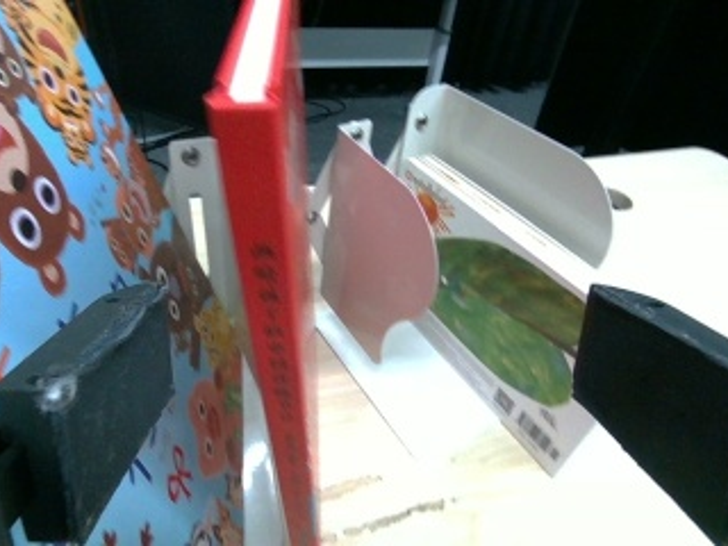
Please report the distance between the lens and the white rack located at column 517, row 171. Answer in centimeters. Answer: 27.5
Please report the distance between the lens and point column 556, row 383. Answer in centimeters. Answer: 27.8
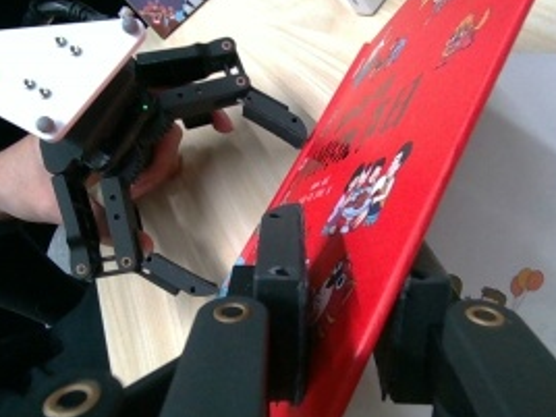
Please report the distance between the lens and point column 482, row 77. Answer in centimeters. Answer: 7.5
Please report the distance between the lens and point column 73, row 67. Answer in centimeters. Answer: 17.8
